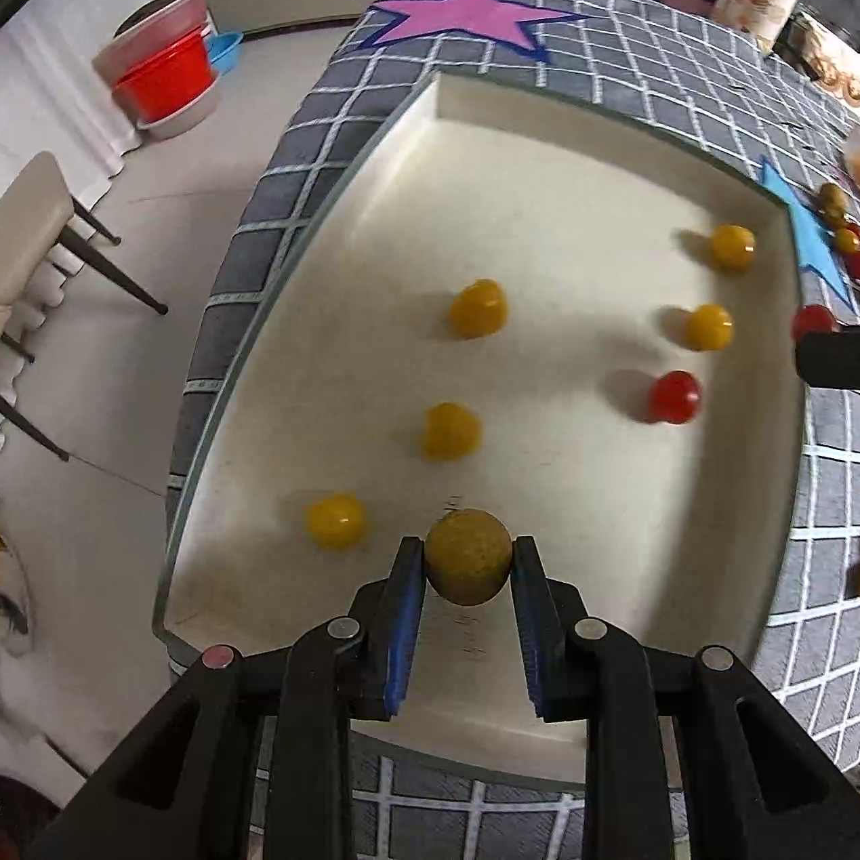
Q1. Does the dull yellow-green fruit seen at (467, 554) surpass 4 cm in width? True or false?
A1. False.

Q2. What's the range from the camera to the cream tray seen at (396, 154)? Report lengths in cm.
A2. 17.3 cm.

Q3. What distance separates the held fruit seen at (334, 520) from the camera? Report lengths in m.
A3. 0.132 m.

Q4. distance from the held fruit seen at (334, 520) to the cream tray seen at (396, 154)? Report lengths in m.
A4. 0.176 m.

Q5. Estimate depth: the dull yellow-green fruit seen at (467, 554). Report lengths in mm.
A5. 108 mm.

